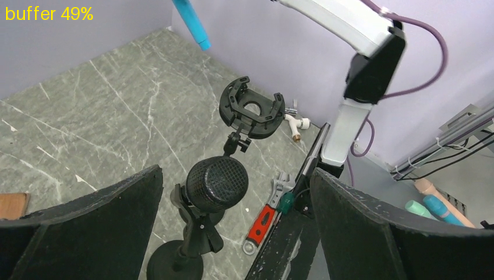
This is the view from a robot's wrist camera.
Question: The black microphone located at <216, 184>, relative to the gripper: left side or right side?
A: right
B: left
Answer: B

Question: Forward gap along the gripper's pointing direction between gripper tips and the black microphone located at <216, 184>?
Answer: 0.8 centimetres

